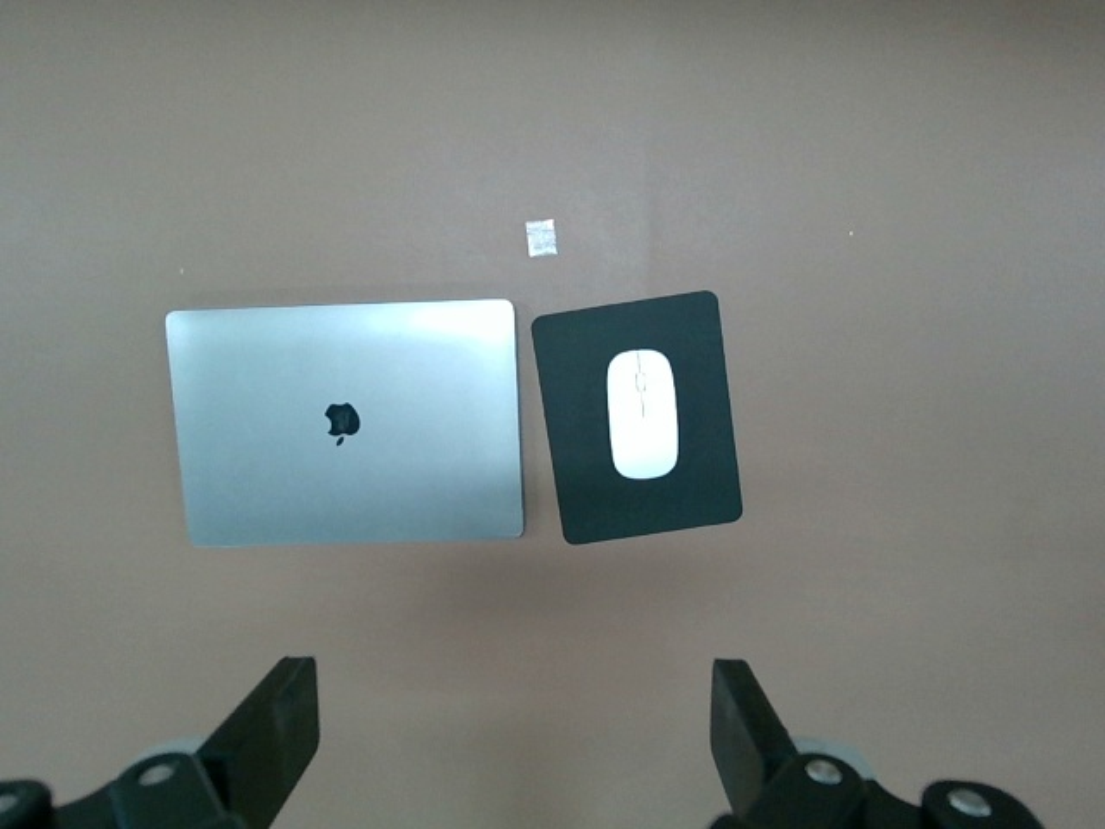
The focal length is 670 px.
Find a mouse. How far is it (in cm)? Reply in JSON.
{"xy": [643, 406], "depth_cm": 59.2}
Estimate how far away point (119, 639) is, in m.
0.627
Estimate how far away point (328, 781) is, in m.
0.645
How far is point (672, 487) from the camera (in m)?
0.602
